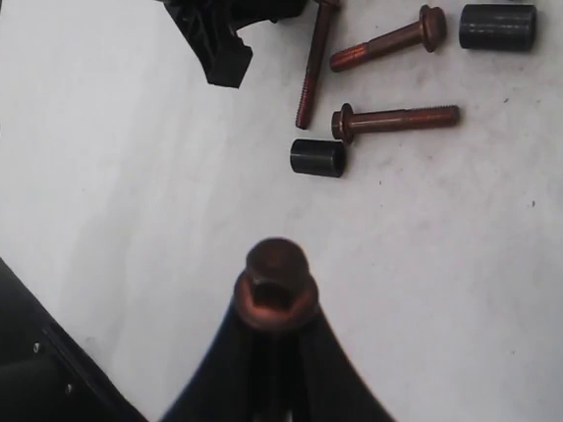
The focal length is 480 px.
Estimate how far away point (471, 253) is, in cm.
23.3
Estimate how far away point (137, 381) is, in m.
0.394
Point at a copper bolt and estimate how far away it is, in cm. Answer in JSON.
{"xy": [348, 124], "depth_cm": 26.1}
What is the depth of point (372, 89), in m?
0.261
